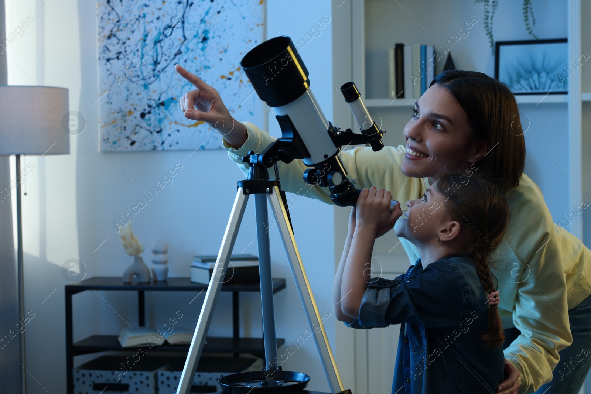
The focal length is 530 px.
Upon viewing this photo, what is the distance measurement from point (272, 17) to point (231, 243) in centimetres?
162

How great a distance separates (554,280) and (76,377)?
2080 millimetres

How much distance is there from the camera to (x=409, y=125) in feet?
4.07

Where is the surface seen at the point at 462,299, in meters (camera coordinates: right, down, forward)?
(0.32, 0.19, 1.00)

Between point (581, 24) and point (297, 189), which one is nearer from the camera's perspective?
point (297, 189)

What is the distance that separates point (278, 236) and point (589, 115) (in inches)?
64.7

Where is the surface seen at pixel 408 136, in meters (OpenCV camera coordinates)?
(0.26, -0.14, 1.23)

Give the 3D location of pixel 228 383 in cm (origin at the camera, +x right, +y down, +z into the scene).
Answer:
(-15, 42, 120)

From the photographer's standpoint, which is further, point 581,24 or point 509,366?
point 581,24

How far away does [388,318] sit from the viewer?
1.02m

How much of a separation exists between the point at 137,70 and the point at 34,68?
0.56m

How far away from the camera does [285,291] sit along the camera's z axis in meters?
2.54

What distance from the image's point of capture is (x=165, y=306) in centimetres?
268

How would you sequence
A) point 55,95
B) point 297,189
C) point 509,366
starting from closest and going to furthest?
point 509,366, point 297,189, point 55,95

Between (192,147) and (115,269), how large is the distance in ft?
2.46

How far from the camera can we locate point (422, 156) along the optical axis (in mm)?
1224

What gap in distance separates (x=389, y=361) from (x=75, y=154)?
1932 mm

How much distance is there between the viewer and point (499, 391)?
3.60 ft

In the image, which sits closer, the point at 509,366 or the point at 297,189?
the point at 509,366

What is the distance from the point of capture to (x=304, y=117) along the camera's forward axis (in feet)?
3.72

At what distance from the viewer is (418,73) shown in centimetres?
265

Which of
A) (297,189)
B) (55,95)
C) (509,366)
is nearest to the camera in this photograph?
(509,366)

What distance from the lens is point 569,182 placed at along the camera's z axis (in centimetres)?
254
